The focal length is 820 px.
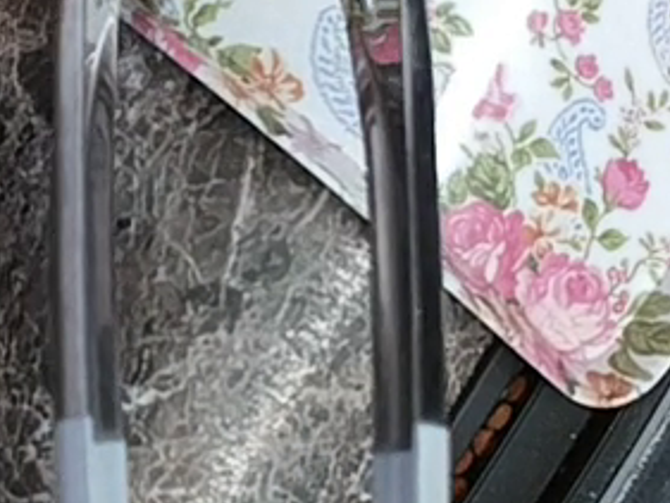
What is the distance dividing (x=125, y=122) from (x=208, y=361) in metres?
0.060

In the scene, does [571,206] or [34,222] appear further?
[571,206]

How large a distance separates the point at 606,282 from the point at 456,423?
0.185 ft

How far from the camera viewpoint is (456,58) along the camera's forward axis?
0.198 m

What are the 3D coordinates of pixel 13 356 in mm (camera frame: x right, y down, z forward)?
(-76, 24, 182)

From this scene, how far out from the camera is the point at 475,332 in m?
0.211

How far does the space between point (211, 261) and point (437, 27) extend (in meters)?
0.079

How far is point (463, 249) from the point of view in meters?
0.204

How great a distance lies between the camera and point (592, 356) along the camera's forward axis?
21.7 centimetres

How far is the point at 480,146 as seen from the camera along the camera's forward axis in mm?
202

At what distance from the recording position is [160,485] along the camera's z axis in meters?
0.194

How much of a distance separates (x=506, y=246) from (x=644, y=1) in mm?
81

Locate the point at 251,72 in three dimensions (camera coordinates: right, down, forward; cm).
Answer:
(-1.9, -4.1, 18.6)

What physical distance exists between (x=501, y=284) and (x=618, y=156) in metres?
0.049

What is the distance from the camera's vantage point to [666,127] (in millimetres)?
216

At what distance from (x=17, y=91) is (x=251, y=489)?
113mm

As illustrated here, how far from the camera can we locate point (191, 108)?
0.187 meters

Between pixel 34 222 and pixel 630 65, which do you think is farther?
pixel 630 65

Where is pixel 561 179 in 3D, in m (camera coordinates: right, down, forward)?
(0.059, -0.019, 0.209)

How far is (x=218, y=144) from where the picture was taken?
0.622ft
